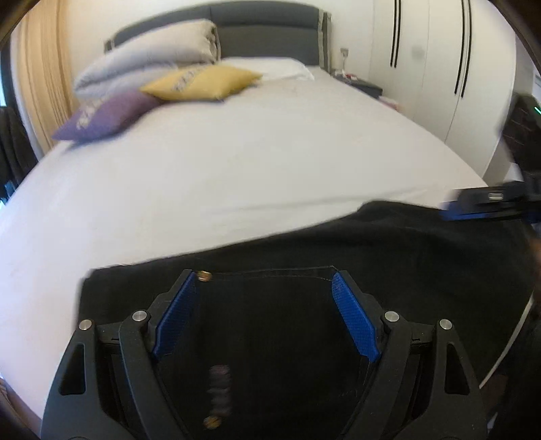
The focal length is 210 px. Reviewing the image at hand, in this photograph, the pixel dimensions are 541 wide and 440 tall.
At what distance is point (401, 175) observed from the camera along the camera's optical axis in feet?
1.26

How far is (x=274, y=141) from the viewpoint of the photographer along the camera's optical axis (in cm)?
49.6

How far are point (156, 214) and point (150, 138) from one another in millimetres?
414

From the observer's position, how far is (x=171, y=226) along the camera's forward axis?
30.3 cm

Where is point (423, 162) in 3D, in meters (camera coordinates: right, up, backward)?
(0.437, 0.175, -0.434)

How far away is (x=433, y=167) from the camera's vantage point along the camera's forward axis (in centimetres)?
41.8

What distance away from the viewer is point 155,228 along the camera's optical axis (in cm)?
30.3

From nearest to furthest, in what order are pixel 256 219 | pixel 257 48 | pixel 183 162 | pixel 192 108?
pixel 256 219
pixel 183 162
pixel 192 108
pixel 257 48

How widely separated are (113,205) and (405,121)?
1.08m

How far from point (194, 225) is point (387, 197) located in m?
0.33

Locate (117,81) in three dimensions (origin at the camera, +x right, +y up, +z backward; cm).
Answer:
(-110.3, 109.7, -100.6)

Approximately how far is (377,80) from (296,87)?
1.89 m

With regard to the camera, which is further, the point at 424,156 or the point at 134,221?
the point at 424,156

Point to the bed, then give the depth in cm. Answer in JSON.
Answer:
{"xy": [237, 162], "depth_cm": 42.9}

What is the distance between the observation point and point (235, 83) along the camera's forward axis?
2.806 ft

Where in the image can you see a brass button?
(204, 276)

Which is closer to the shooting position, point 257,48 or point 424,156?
point 424,156

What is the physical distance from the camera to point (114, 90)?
3.432ft

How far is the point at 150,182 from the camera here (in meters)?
0.40
